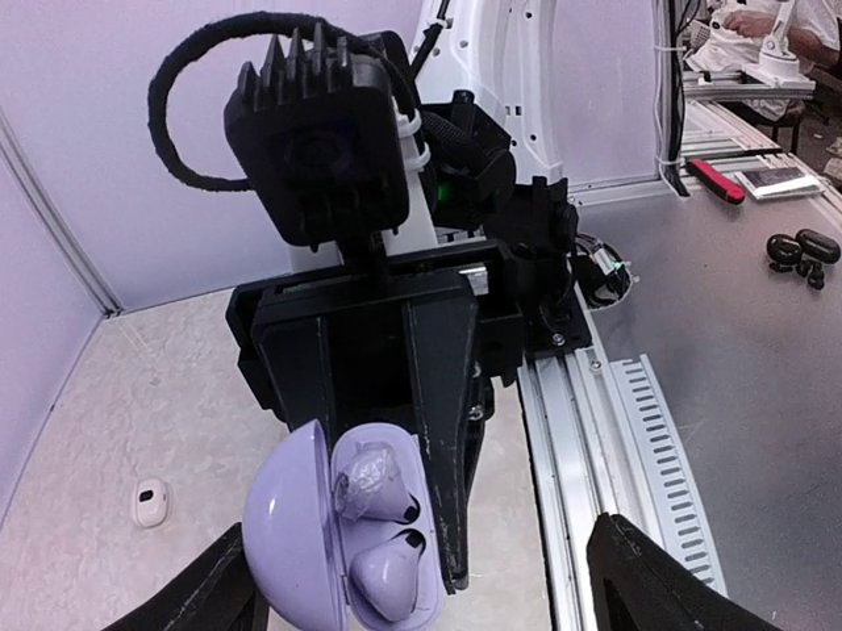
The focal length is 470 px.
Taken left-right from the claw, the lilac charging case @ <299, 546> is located twenty-five millimetres to the left.
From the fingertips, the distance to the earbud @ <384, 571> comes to sixteen millimetres.
